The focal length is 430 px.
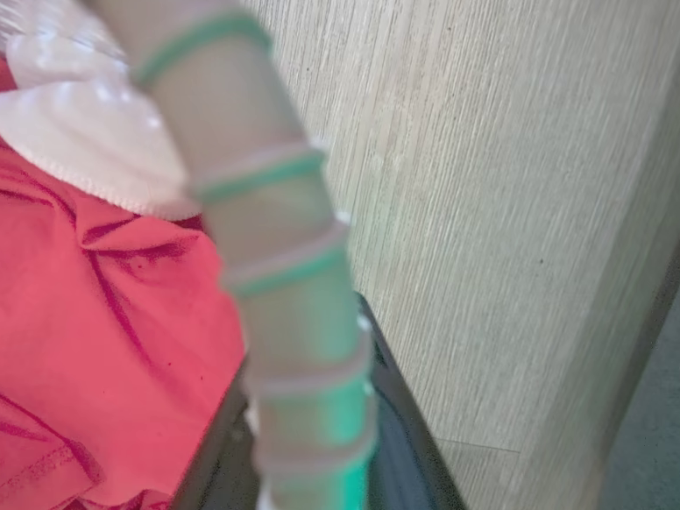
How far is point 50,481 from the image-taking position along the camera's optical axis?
6.07 inches

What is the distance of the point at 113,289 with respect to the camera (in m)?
0.147

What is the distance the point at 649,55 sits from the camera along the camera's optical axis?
0.644ft

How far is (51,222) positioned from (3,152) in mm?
27

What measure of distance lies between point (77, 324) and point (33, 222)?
38 mm

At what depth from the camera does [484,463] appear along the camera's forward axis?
8.95 inches

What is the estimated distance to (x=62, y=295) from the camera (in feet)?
0.463

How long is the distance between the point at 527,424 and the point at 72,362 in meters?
0.207

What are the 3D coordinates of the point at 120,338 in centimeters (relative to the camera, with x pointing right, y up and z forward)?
(-7.5, -2.9, 14.5)

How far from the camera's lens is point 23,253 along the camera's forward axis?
13.8cm

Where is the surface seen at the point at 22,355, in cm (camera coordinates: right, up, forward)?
(-10.9, -3.5, 14.2)

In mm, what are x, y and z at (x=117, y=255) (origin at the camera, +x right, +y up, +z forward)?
(-77, 0, 145)

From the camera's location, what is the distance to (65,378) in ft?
0.483

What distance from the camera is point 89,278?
141 millimetres

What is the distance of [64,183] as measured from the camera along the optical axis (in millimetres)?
136
